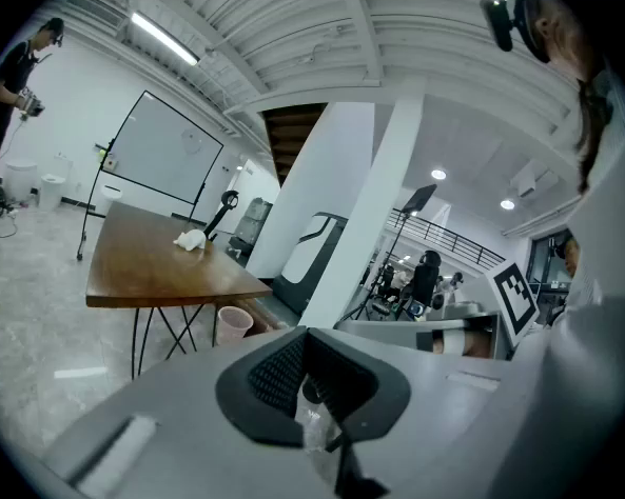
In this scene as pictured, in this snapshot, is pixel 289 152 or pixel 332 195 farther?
pixel 289 152

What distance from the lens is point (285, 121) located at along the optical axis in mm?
2268

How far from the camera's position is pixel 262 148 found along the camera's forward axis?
11.170 feet

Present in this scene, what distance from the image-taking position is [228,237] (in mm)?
3648

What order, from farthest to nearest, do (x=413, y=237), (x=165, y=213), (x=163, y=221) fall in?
(x=413, y=237) > (x=165, y=213) > (x=163, y=221)

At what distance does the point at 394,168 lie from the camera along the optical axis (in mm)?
935

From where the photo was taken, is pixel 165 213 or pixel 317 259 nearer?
pixel 317 259

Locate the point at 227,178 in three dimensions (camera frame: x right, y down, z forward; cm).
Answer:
(-216.5, -183.1, 355.7)

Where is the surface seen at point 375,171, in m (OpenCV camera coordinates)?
(0.433, -0.536, 0.987)

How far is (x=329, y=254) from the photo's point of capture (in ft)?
4.89

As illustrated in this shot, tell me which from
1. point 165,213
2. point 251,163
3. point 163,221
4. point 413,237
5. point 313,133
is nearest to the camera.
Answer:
point 163,221

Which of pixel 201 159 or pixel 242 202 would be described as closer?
pixel 201 159

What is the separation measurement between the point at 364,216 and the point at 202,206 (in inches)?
152.90

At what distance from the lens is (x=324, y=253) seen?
4.974 feet

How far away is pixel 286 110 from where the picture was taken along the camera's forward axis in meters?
2.08

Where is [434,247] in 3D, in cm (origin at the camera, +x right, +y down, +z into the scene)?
(473.0, -7.2, 532.9)

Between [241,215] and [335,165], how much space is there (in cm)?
319.1

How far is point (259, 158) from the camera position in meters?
4.03

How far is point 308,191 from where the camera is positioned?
5.967 feet

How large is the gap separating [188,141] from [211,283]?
6.546ft

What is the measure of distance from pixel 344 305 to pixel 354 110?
266.2 cm

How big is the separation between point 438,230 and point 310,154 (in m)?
7.02

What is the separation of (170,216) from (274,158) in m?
2.60
